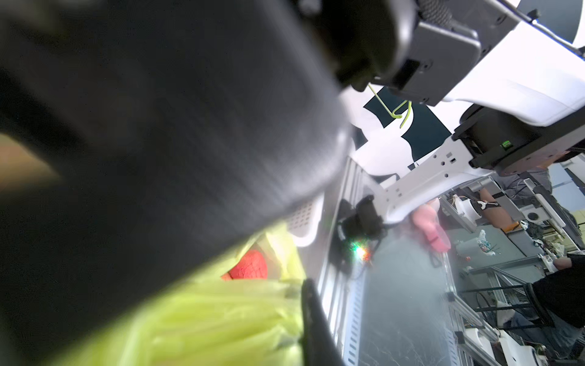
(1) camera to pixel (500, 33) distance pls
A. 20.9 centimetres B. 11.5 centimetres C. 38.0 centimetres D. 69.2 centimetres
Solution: B.
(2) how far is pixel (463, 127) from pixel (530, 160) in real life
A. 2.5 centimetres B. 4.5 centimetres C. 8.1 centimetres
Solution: C.
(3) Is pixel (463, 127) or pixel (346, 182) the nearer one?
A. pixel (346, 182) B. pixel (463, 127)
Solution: B.
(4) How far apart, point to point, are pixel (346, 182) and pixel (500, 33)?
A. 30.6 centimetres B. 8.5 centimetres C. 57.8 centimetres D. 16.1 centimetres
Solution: C.
